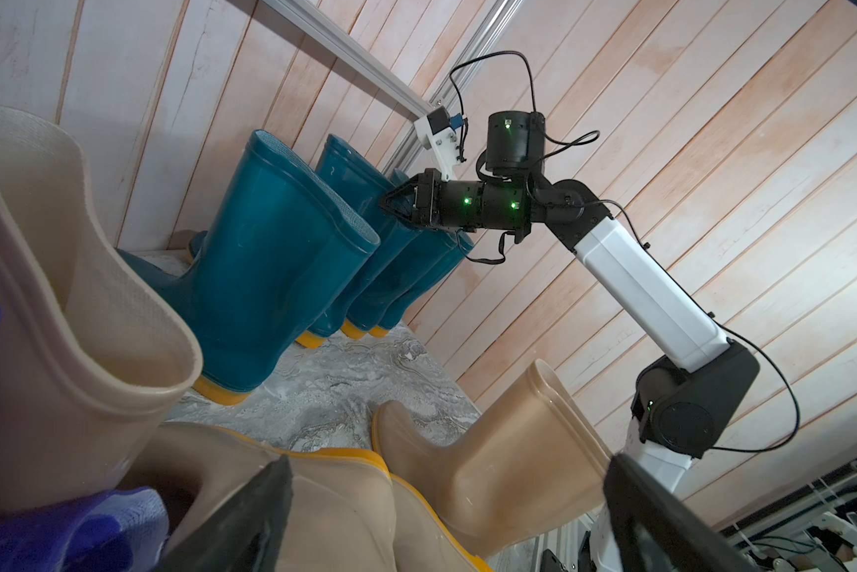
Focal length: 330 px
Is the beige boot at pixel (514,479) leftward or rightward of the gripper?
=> Right.
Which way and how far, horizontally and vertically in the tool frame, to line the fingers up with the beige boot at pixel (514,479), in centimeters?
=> 7.7 centimeters to the right and 27.9 centimeters down.
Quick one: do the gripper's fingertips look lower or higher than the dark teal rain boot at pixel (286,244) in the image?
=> Lower.
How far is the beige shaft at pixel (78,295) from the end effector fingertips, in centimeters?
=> 19.2 centimeters.
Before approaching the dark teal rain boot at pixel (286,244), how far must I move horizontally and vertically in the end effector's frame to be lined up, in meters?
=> 0.158 meters to the left and 0.029 meters down.
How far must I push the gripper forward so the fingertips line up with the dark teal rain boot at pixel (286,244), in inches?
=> 9.6 inches.
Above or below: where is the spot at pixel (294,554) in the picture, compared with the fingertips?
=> Below.
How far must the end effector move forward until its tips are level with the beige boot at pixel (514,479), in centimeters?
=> 18.5 centimeters.
